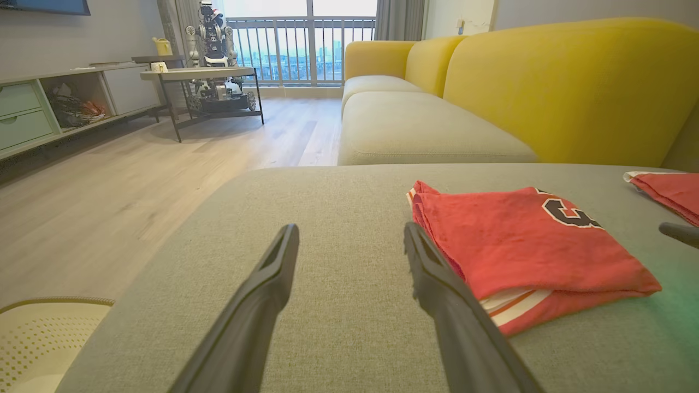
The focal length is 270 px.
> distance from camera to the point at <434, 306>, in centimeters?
Roughly 7.9 centimeters.
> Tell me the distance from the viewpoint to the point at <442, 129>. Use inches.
Its depth is about 32.4 inches.
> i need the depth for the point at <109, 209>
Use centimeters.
The point at <109, 209> sits about 109.8 centimeters away.
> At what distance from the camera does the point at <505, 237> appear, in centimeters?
It's about 27.4 centimeters away.
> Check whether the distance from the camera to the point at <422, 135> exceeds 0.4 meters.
yes
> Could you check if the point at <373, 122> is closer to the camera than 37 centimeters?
no
